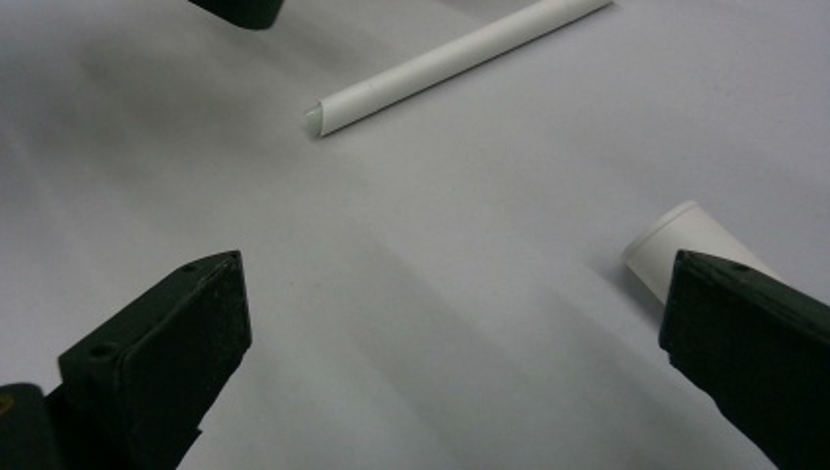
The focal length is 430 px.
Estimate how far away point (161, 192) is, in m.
0.167
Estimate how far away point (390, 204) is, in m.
0.151
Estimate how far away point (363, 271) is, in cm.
14.0
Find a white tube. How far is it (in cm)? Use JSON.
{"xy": [367, 96], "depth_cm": 16.5}
